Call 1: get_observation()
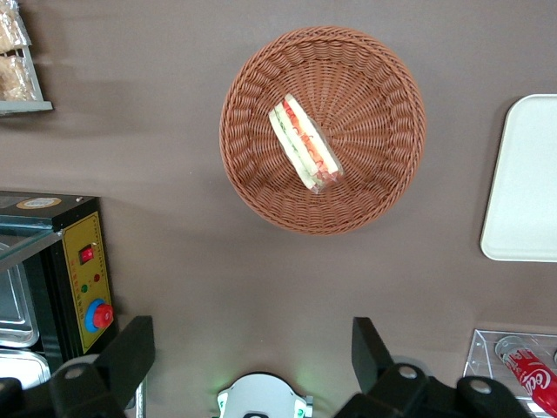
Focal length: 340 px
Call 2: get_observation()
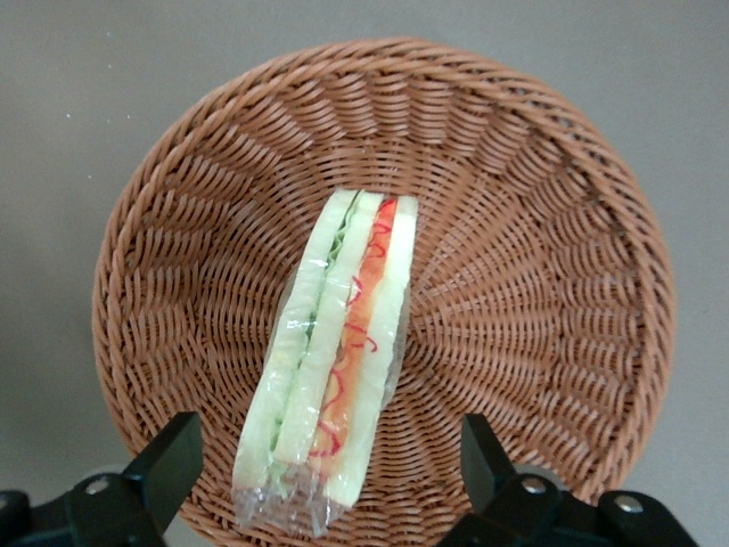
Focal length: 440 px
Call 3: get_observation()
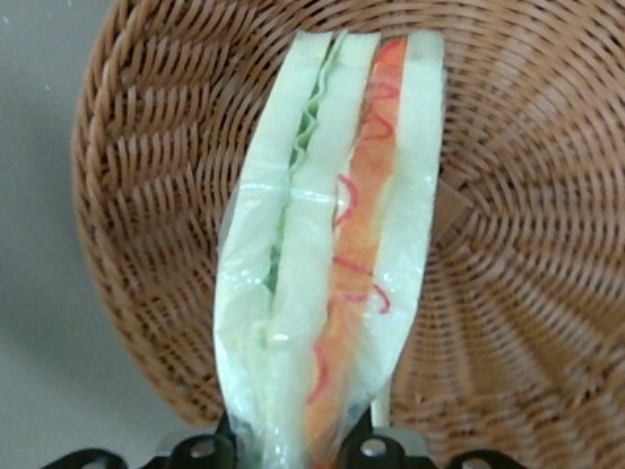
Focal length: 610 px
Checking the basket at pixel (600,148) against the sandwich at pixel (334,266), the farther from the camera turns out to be the basket.
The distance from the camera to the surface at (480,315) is 28.3 cm.
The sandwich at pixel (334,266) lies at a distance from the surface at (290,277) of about 1.1 cm.
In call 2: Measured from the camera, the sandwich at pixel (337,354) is 17.8 cm away.
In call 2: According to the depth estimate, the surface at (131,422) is 23.5 cm from the camera.
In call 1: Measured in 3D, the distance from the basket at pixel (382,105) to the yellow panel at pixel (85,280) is 56.0 cm.
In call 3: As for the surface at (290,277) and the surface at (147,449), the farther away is the surface at (147,449).
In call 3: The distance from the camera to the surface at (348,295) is 14.2 cm.
